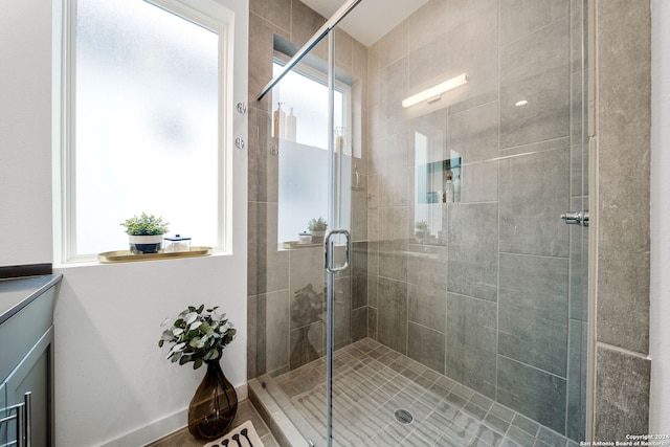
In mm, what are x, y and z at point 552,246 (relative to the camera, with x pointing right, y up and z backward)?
(1000, -106, -1125)

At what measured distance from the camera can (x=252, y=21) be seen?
4.74ft

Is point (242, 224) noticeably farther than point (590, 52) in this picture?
Yes

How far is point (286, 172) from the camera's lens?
146 cm

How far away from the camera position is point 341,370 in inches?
54.5

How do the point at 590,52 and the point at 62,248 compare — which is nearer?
the point at 590,52

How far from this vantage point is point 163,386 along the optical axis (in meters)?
1.19

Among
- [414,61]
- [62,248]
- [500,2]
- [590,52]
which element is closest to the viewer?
[590,52]

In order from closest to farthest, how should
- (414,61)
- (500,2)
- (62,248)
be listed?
1. (62,248)
2. (500,2)
3. (414,61)

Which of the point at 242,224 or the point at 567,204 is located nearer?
the point at 567,204

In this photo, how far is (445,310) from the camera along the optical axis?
1.51 metres

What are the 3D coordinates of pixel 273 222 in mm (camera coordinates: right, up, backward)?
(-370, 6, -1476)

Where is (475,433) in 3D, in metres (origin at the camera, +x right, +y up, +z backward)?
(0.66, -0.99, -1.15)

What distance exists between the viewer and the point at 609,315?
0.36m

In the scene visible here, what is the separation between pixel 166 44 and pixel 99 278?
48.5 inches

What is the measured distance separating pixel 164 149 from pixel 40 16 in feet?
1.90

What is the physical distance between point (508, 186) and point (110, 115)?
6.53 feet

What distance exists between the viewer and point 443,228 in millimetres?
1523

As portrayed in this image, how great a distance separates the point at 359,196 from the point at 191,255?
1024 mm

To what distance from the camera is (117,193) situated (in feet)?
3.85

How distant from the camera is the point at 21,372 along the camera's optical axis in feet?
2.07

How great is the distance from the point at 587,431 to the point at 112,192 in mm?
1725

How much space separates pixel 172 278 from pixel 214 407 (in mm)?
646
